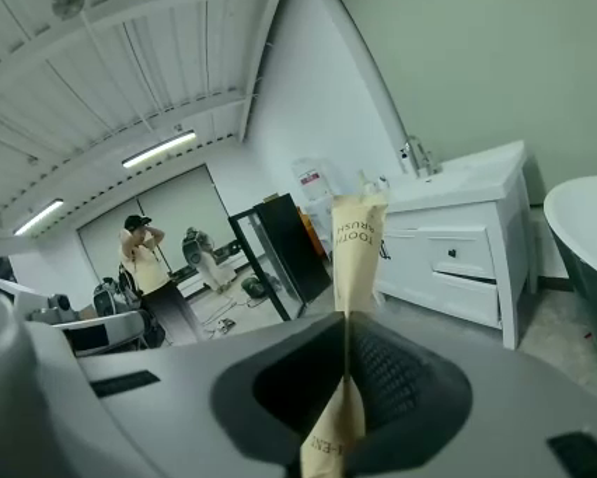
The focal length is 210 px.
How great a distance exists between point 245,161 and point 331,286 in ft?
12.486

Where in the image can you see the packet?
[356, 248]

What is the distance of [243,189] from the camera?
15.944ft

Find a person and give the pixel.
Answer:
[142,254]

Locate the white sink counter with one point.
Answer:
[468, 175]

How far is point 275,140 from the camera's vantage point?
10.178 feet

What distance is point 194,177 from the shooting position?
4.646 meters

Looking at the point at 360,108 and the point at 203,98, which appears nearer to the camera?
the point at 360,108

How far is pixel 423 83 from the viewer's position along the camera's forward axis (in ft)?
2.948

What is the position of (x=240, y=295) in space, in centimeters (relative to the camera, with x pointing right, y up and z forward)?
(-91.5, -87.3, 339.5)

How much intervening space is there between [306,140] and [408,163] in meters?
1.466

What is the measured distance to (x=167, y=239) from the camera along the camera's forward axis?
4.649 meters

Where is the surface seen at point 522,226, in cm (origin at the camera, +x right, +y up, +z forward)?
(98.7, 1.8, 61.9)

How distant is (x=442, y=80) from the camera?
0.792 metres

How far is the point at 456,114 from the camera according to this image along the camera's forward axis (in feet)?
2.730

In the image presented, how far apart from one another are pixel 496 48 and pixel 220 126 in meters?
4.554

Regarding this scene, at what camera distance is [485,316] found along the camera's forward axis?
2.150 feet

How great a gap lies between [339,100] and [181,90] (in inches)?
91.14

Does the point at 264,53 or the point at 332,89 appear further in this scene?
the point at 264,53

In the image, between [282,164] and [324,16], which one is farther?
[282,164]
